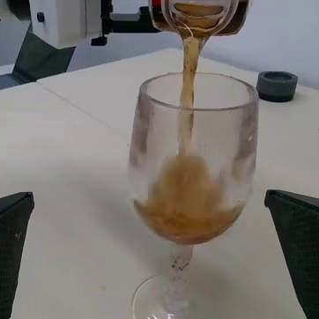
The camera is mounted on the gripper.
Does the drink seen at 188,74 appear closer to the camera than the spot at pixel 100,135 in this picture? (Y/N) Y
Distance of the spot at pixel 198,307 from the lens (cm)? 26.4
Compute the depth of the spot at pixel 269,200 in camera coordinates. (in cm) 10.6
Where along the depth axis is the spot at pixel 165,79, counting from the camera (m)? 0.195
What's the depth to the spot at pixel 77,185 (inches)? 15.2
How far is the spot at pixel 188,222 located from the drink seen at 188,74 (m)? 0.083
